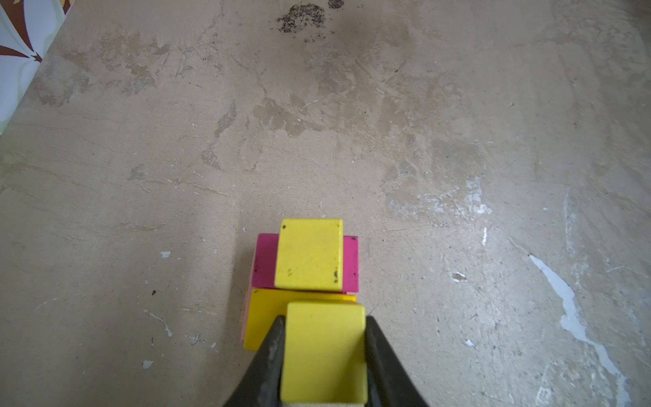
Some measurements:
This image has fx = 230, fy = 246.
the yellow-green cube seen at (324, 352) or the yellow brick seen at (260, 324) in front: yellow-green cube
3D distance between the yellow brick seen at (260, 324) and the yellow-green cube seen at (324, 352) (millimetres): 53
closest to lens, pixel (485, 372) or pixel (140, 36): pixel (485, 372)
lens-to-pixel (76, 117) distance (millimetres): 249
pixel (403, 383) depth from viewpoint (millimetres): 62
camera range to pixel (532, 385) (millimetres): 137
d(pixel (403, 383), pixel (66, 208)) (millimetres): 302
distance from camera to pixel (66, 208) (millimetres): 210
